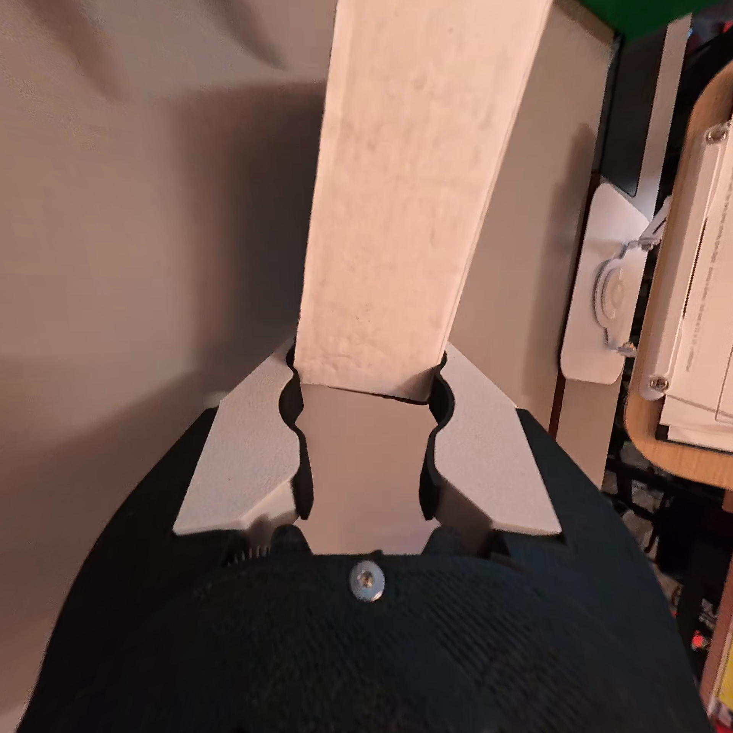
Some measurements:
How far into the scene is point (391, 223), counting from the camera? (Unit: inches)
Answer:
3.6 inches
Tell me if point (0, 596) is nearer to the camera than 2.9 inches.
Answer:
no
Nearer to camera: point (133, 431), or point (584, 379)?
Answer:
point (133, 431)
